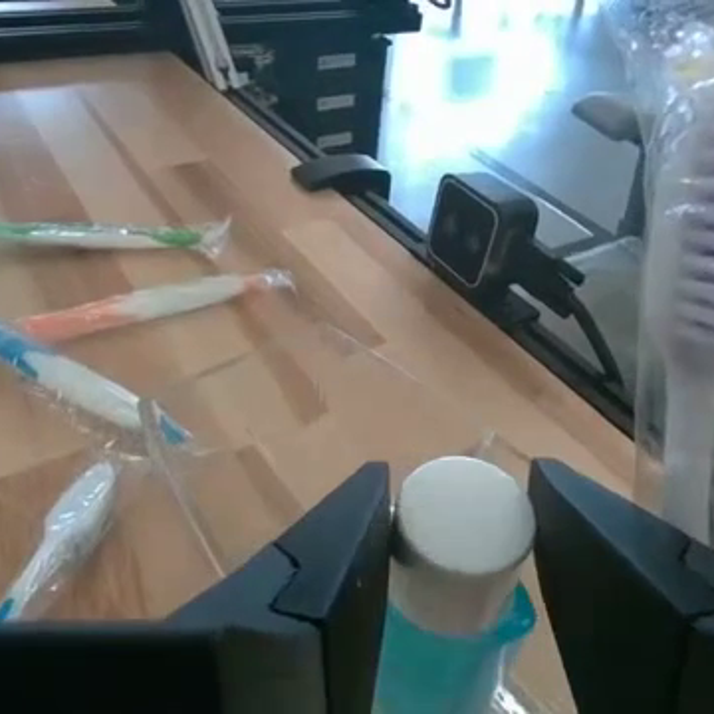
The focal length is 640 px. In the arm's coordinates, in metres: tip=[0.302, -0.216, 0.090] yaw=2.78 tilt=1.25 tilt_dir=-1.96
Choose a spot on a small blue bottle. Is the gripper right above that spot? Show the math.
Small blue bottle: pixel (457, 595)
Going straight down, the gripper lands: below the picture
Gap right in the picture ≈ -0.004 m
Gap up in the picture ≈ -0.024 m (measured parallel to the ground, though from here the point appears above the landing spot)
Picture right, in the arm's axes = (cos(yaw), sin(yaw)) = (cos(2.78), sin(2.78)) = (-0.935, 0.354)
Picture up, in the arm's axes = (-sin(yaw), cos(yaw)) = (-0.354, -0.935)
Move = gap right × picture right + gap up × picture up = -0.004 × (-0.935, 0.354) + (-0.024) × (-0.354, -0.935) = (0.012, 0.021) m
Target = tip + move = (0.302, -0.216) + (0.012, 0.021) = (0.314, -0.195) m
Distance to move = √(0.012² + 0.021²) = 0.024 m
Lined up (within 0.02 m)? 0.024 ≥ 0.02, so no
